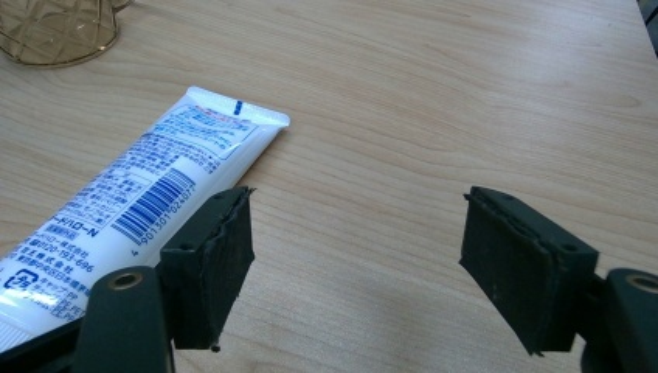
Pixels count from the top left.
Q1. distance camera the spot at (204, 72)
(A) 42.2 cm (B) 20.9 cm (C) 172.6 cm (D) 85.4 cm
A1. B

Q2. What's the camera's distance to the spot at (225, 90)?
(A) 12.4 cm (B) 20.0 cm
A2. B

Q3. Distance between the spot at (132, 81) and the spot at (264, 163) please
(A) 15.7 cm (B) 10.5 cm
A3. B

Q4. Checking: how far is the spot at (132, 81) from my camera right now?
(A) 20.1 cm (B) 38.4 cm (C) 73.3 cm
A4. A

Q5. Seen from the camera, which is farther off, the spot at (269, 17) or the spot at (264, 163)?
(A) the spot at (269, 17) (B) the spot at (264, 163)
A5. A

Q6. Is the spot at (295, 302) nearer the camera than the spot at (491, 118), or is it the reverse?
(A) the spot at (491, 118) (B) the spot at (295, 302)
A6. B

